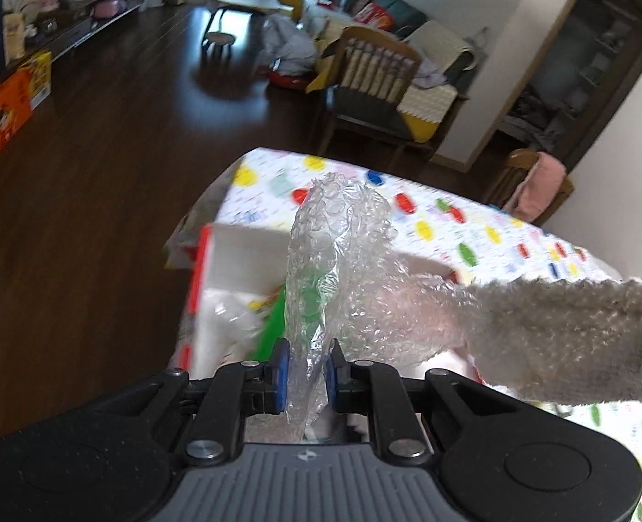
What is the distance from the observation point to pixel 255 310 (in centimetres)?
37.5

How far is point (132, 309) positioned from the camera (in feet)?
3.270

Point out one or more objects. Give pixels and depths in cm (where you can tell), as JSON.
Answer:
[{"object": "fluffy white cloth", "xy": [572, 330]}, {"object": "table", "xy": [471, 229], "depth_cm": 62.5}, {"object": "wooden chair", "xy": [369, 90], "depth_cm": 167.7}]

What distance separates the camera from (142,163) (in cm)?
140.7

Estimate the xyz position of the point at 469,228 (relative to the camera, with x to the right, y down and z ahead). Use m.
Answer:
(0.288, -0.063, 0.624)

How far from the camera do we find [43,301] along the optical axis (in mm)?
886

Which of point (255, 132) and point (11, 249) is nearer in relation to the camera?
point (11, 249)

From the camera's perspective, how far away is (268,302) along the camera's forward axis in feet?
1.252

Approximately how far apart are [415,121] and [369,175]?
1.492 metres

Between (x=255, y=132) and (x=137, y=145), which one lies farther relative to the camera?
(x=255, y=132)

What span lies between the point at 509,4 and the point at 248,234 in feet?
7.334

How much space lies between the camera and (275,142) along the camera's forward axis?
5.921 ft

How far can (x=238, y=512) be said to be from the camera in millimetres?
41

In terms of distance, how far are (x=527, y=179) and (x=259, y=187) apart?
110.6 cm

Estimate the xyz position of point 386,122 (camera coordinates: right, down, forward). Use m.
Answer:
(0.311, -0.646, 1.507)

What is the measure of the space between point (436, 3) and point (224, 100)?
1.963m

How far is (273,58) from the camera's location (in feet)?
7.169

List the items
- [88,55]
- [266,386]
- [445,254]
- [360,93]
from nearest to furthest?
1. [266,386]
2. [445,254]
3. [360,93]
4. [88,55]
